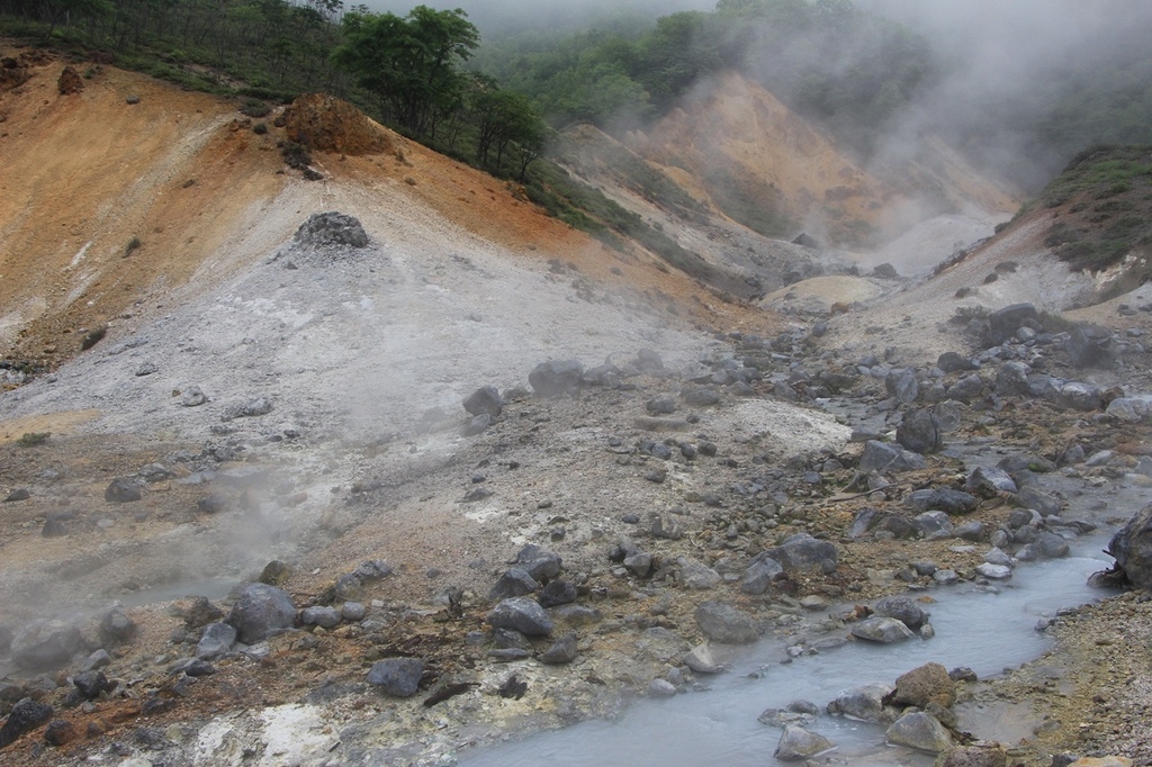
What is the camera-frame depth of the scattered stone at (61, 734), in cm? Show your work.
Edge pixels: (43, 734), (76, 734)
Actual span across the line of sight ≈ 28.7 cm
Span in the image = 76 - 43 = 33 px
Focal length ≈ 970 px
Distance = focal length * actual span / span in the image = 970 * 28.7 / 33 = 843.6 cm
